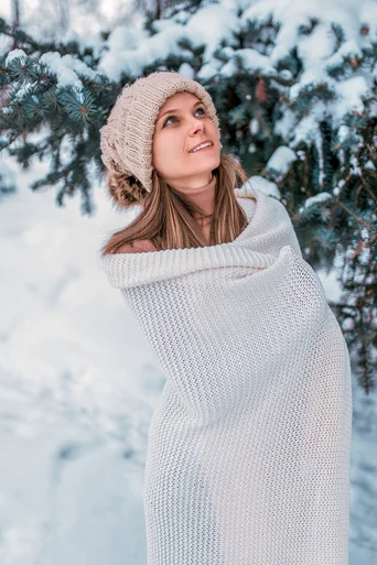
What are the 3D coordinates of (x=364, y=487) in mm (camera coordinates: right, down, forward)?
(733, 854, 2421)

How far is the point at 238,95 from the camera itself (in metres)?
1.86

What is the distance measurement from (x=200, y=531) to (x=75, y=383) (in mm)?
1766

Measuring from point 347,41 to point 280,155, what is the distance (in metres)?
0.39

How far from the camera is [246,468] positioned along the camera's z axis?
127 cm

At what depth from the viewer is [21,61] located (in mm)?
1370

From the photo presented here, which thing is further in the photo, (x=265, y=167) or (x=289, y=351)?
(x=265, y=167)

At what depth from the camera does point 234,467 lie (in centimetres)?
126

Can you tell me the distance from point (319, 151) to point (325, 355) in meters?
0.81

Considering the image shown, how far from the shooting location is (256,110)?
1803 mm

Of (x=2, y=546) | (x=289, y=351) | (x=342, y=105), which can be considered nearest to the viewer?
(x=289, y=351)

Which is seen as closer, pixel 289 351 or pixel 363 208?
pixel 289 351

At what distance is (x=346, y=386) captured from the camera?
4.41 ft

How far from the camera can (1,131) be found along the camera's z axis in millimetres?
1777

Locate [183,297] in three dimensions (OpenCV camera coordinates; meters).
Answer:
(-0.01, 0.03, 1.20)

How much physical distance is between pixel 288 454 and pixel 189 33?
134 cm

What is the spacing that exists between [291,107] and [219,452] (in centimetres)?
106

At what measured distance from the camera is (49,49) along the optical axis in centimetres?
169

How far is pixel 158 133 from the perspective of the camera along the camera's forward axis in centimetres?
134

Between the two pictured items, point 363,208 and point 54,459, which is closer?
point 363,208

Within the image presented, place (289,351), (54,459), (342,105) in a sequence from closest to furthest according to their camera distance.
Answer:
(289,351), (342,105), (54,459)

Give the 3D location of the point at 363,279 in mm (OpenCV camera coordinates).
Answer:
(620, -12, 2048)

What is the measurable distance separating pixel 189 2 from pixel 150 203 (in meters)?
1.14
